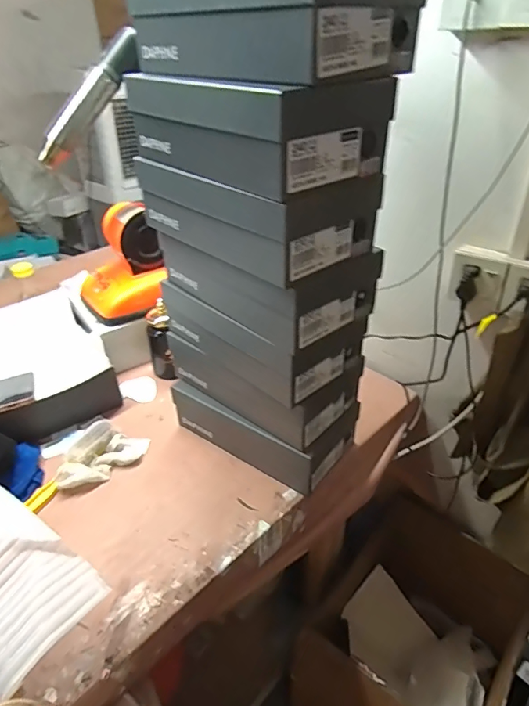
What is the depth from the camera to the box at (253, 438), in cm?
84.9
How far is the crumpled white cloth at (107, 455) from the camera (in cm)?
82.0
